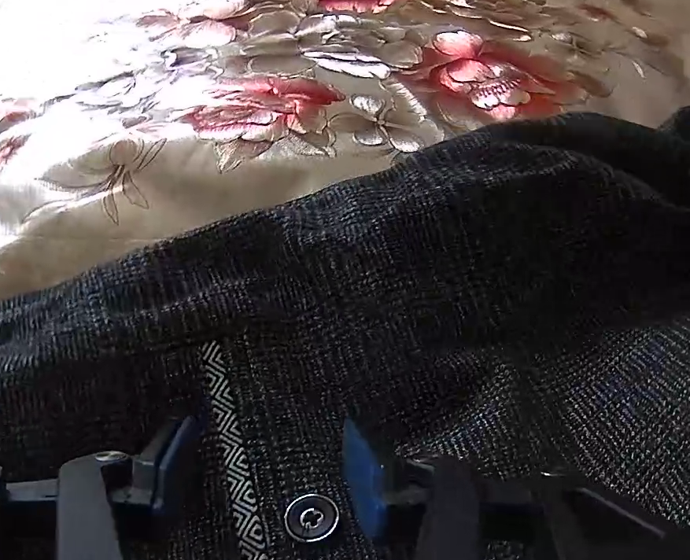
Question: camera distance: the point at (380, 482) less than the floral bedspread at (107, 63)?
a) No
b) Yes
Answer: b

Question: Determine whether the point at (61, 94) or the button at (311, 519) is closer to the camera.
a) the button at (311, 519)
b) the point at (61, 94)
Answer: a

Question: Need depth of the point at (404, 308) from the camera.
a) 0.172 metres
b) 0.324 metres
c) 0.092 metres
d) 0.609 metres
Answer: a

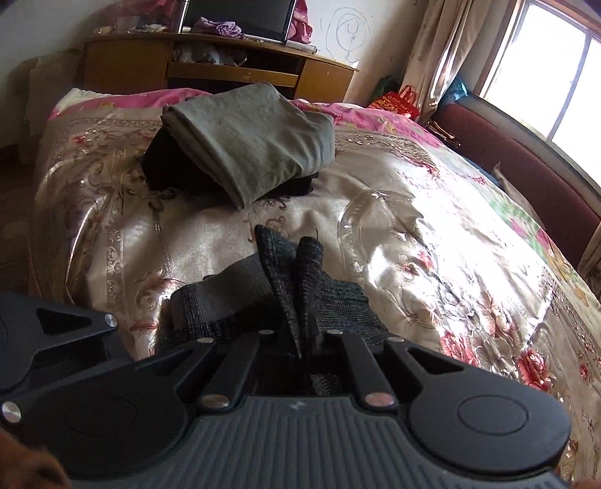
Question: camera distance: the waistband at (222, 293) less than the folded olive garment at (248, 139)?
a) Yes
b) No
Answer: a

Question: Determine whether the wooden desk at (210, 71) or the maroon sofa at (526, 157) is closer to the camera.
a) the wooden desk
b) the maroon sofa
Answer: a

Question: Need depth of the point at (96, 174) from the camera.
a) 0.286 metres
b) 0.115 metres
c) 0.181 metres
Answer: a

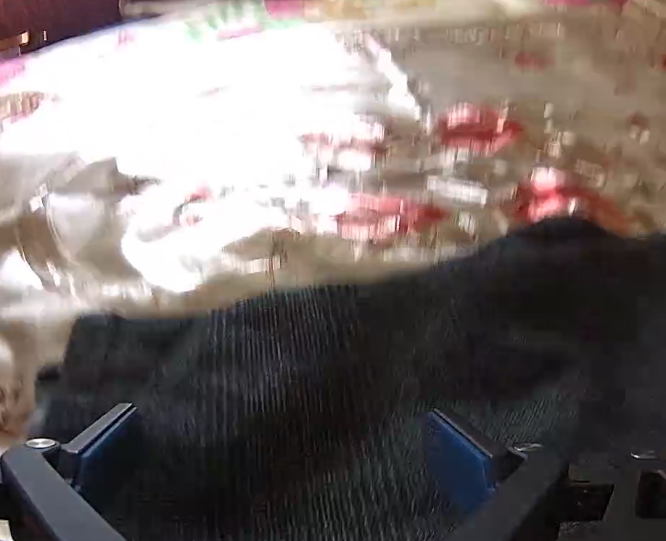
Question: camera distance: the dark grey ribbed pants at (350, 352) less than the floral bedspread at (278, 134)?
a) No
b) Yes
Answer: b

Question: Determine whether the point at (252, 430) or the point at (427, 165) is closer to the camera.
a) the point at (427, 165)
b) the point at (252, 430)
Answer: b

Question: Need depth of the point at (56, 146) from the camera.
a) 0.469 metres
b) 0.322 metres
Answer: a

